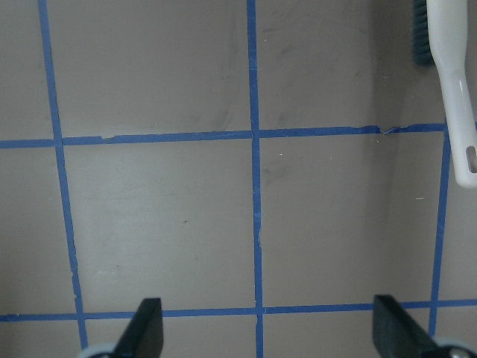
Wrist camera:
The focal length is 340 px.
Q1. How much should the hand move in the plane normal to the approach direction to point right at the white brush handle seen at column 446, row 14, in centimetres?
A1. Right by 19.7 centimetres; up by 20.8 centimetres.

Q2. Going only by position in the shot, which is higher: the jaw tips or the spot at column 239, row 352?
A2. The jaw tips.

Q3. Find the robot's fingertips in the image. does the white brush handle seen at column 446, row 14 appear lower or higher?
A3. Higher.

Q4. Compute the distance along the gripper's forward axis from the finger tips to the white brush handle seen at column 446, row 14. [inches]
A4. 8.2 inches.

